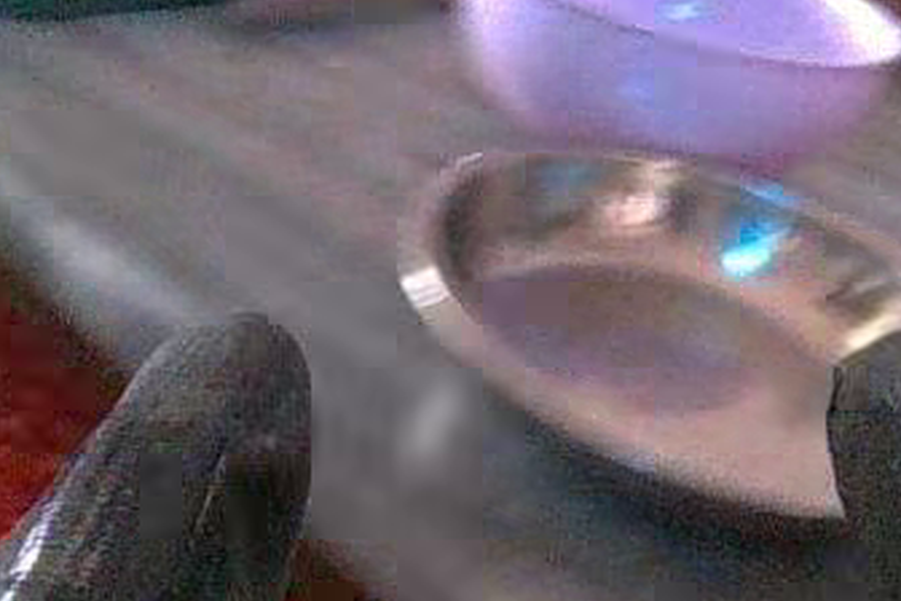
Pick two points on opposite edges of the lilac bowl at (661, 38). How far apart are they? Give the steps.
Actual size ≈ 12.4 cm
Endpoints: (460, 5), (888, 76)
Size in pixels = √((888 − 460)² + (76 − 5)²) = 434 px
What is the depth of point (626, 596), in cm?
19.2
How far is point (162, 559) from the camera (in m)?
0.064
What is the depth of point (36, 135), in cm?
29.0
